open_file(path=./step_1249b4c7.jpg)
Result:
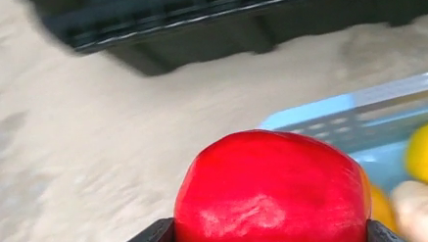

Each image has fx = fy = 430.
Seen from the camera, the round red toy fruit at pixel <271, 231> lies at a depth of 114 millimetres.
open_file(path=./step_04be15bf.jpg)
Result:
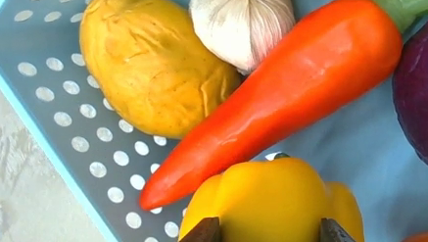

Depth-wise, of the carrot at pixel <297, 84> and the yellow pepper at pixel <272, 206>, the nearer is the yellow pepper.
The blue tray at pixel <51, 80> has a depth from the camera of 218 millimetres.
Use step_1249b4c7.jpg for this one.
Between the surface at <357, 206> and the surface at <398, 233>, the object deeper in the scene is the surface at <398, 233>.
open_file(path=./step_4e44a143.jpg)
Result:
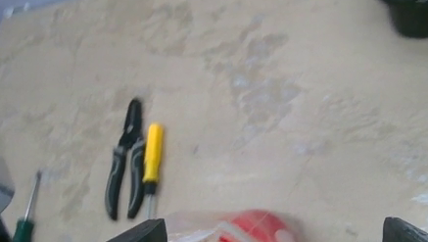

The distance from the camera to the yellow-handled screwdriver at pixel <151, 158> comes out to 573 millimetres.
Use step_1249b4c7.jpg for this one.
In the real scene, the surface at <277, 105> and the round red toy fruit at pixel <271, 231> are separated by 256 millimetres, point to point.
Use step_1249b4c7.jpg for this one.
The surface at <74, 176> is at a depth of 434 millimetres.
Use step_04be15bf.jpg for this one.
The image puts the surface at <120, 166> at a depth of 214 millimetres.
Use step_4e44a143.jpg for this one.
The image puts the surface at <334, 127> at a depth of 485 millimetres.
